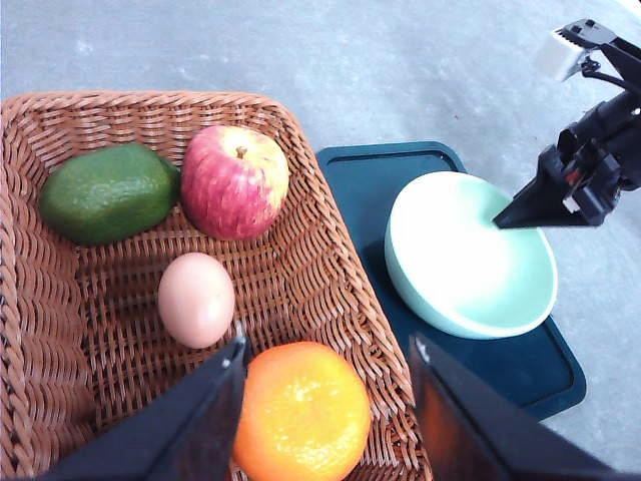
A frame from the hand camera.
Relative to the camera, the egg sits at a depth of 262 mm.
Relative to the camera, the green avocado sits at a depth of 266 mm.
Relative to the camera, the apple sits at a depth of 279 mm.
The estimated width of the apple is 69 mm.
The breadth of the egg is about 43 mm.
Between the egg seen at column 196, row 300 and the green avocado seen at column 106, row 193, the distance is 81 mm.
